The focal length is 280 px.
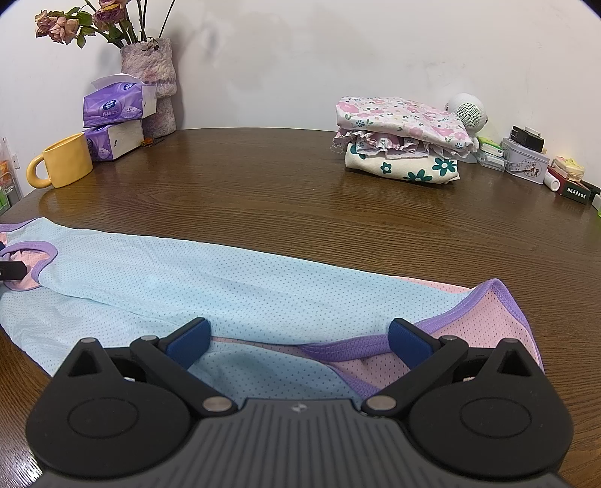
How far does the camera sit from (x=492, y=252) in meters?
0.225

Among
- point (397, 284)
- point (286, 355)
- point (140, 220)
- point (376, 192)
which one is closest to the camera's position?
point (286, 355)

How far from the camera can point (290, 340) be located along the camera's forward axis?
0.490 ft

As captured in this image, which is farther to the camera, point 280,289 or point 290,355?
point 280,289

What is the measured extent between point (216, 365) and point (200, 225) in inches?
6.11

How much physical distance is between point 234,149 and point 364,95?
288 mm

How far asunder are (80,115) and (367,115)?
94.9 centimetres

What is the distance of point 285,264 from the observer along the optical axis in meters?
0.200

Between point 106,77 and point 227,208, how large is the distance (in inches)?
17.12

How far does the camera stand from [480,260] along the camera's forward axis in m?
0.215

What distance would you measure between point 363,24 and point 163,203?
1.631ft

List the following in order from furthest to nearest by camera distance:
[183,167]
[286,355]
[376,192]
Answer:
[183,167]
[376,192]
[286,355]

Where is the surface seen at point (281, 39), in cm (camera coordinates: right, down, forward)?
(-4.0, -44.8, 45.7)

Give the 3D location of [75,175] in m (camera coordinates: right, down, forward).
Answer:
(-0.406, -0.142, 0.371)

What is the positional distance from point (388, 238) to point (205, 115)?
0.569m

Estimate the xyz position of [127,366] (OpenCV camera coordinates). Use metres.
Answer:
(-0.055, 0.035, 0.072)

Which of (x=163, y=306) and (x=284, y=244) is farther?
(x=284, y=244)

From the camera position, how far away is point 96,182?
0.360 metres

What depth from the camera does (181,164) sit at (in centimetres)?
38.7

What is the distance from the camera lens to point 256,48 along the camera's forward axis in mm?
479

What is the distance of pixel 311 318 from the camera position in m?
0.162

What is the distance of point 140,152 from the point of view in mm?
467

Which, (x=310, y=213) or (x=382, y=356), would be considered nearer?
(x=382, y=356)
